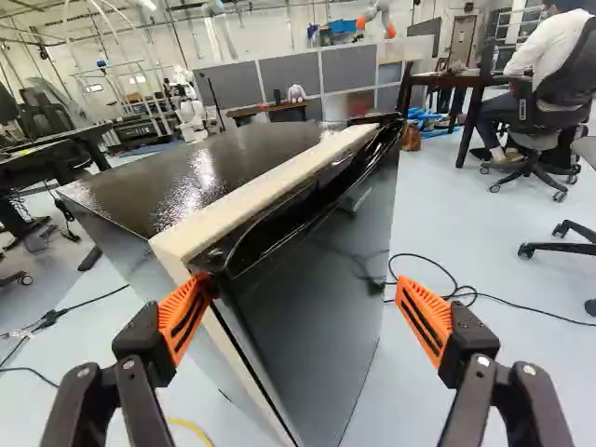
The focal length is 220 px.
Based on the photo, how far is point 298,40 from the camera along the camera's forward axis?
21.128ft

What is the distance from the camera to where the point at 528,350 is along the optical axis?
30.88 inches

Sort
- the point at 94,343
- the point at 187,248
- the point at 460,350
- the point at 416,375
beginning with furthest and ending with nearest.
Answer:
the point at 94,343, the point at 416,375, the point at 187,248, the point at 460,350

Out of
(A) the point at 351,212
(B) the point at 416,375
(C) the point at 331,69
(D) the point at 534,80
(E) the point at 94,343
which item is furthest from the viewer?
(C) the point at 331,69

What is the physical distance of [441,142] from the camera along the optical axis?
2.852m

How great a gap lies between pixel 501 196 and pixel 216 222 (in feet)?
7.028

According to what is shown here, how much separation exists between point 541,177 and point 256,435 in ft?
7.870

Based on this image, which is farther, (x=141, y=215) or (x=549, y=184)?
(x=549, y=184)

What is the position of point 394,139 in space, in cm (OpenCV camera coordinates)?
(15.4, -16.8, 39.3)

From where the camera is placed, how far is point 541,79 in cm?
133.4

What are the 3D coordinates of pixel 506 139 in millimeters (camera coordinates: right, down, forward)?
(1845, -879, 2021)

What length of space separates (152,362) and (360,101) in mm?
4050

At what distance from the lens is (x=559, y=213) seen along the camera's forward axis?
139.8cm

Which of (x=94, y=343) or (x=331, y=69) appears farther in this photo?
(x=331, y=69)

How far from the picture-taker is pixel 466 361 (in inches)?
4.22

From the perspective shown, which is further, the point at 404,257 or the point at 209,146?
the point at 404,257

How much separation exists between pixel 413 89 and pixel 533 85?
96.36 inches

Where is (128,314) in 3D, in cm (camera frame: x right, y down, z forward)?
(-92.0, 41.6, 113.0)

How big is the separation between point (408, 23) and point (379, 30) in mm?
4920

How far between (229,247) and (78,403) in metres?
0.101

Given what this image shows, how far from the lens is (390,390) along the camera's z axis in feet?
2.357

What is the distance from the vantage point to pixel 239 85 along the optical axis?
9.412 ft

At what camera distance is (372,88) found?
3.375m
